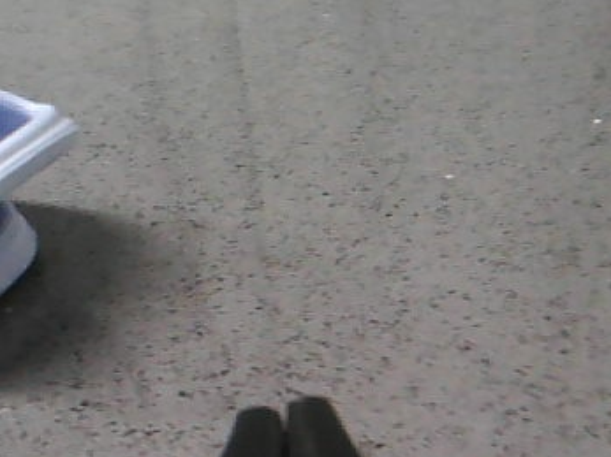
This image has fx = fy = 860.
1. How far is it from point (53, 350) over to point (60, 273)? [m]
roughly 0.046m
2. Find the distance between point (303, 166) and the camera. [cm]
roughly 38.4cm
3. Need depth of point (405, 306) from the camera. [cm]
roughly 30.2cm
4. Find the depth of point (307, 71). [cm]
roughly 46.1cm
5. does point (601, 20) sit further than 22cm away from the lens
yes
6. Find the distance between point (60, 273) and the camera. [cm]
roughly 34.0cm
